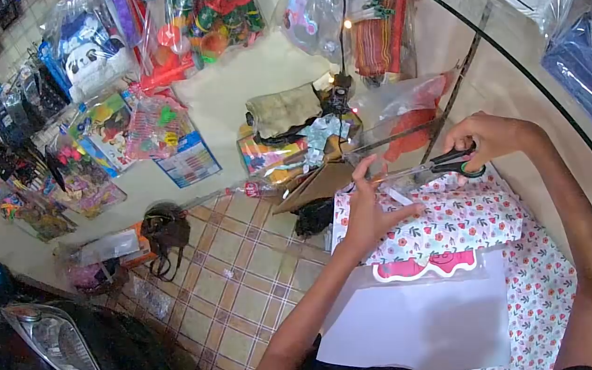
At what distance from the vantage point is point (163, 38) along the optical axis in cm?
60.0

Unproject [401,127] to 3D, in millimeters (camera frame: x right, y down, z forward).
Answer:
(272, -149, 702)

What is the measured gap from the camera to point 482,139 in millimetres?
303

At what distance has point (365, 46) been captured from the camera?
57.3cm

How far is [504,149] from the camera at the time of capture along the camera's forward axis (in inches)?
11.01

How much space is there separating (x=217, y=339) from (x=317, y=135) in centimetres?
115.8

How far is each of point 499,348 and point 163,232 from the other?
1628 millimetres

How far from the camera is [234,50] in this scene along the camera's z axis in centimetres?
82.7

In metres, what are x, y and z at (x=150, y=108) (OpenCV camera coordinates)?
(-0.532, -0.252, 0.911)

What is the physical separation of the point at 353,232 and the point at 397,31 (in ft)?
1.264

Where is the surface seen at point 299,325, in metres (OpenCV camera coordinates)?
(-0.003, 0.213, 0.399)

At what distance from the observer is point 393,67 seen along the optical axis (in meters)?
0.501

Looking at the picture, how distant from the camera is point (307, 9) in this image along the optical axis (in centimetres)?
61.2

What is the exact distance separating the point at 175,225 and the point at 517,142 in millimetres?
1642

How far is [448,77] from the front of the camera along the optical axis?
51.1 cm

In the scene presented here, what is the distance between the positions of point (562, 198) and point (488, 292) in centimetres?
24.2

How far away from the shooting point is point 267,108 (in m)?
1.138

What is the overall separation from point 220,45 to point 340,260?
26.12 inches
